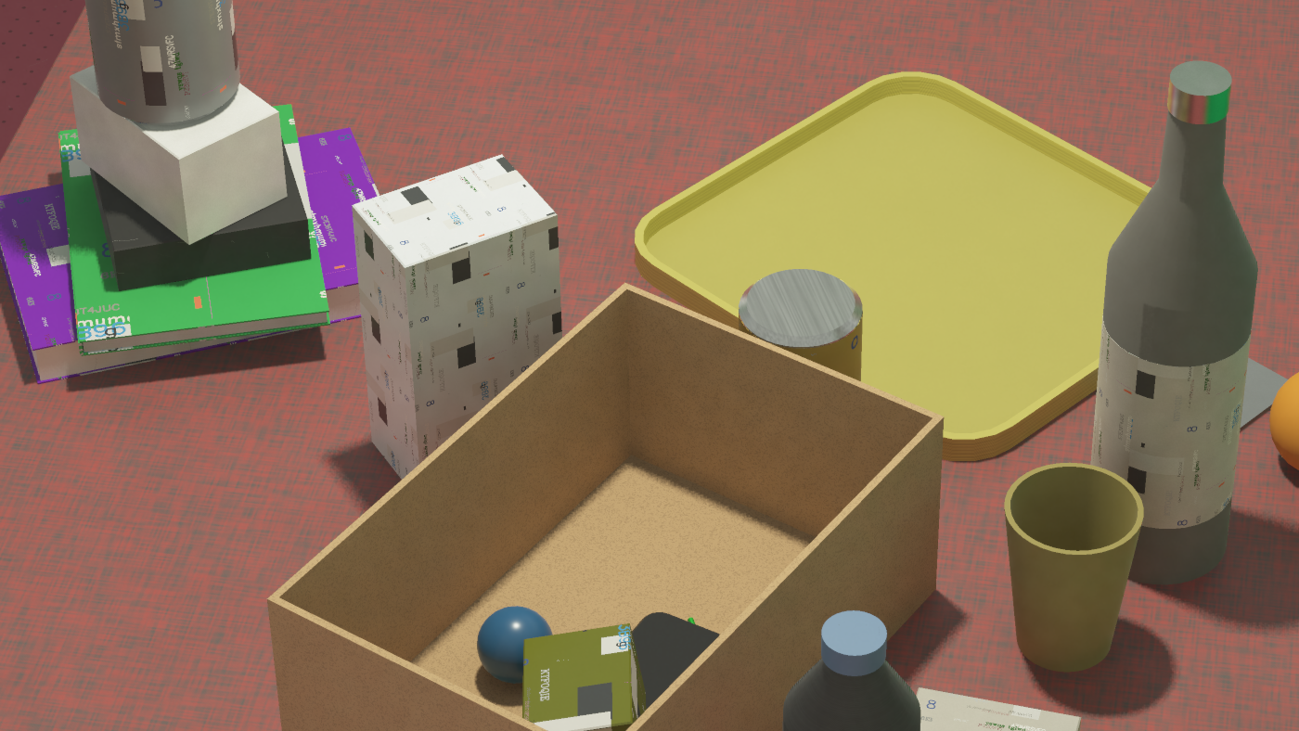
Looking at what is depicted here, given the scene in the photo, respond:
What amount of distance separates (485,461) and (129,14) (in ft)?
1.105

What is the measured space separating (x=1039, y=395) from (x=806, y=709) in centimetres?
42.2

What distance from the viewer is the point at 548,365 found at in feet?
6.221

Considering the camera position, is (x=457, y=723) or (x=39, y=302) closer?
(x=457, y=723)

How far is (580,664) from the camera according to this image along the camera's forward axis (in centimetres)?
180.2

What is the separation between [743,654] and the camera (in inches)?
68.91

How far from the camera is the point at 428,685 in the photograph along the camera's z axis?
67.40 inches

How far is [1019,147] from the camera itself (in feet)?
7.320

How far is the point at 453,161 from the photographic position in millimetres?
2234

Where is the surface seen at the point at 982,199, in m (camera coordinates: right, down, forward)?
(0.201, -0.100, 2.190)

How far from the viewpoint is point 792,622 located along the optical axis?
178.6cm

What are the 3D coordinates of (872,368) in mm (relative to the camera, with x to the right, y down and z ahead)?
(127, 2, 2067)

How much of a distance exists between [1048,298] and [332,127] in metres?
0.469

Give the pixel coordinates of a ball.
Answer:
(508,641)

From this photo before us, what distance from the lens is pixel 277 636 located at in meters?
1.766

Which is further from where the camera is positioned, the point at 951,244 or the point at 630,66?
the point at 630,66

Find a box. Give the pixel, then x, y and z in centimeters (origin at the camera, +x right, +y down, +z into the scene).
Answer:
(452, 301), at (-10.4, -3.4, 191.0)

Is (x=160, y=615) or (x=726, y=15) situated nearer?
(x=160, y=615)

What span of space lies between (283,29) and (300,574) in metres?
0.669
